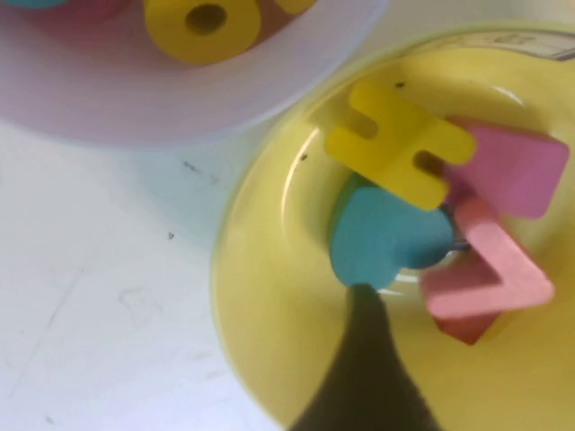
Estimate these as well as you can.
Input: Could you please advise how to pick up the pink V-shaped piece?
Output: Gently grip one of its arms
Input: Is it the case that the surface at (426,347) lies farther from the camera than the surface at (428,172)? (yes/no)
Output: yes
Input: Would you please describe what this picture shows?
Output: A yellow bowl holding colorful pieces in yellow, teal and pink sits on a whitish, marked surface, with part of another pale container of pieces at the top left and a dark blurry shape at the bottom.
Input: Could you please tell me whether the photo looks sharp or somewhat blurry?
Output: Somewhat blurry
